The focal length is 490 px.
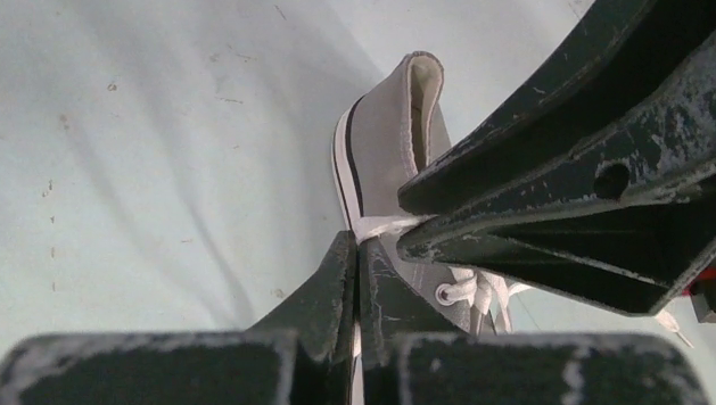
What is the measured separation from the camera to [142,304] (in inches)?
9.00

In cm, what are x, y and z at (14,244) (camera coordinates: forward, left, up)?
(21.7, 15.1, -1.8)

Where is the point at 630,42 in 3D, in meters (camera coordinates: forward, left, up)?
(0.112, -0.064, 0.038)

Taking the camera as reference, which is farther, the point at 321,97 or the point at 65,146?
the point at 321,97

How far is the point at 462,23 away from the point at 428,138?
145 millimetres

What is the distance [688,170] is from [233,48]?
0.791ft

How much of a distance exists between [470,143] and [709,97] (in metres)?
0.07

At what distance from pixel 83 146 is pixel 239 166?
0.07 metres

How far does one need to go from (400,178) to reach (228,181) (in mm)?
93

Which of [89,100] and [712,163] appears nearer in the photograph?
[712,163]

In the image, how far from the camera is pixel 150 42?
0.26 m

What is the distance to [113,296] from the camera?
0.740 ft

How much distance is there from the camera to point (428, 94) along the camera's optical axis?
8.92 inches

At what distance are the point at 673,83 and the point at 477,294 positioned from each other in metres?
0.14

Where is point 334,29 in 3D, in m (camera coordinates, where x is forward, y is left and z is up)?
(0.299, 0.015, 0.108)

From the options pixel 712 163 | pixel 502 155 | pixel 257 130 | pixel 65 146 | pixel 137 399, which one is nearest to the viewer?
pixel 137 399

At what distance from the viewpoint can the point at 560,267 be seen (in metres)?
0.15

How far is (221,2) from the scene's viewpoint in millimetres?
278

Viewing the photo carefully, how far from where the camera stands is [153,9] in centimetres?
26.3

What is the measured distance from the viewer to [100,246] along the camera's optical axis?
22.8 centimetres

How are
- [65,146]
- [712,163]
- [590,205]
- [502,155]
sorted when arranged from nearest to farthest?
[712,163]
[590,205]
[502,155]
[65,146]

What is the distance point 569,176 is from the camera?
0.11 meters

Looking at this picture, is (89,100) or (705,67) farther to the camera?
(89,100)
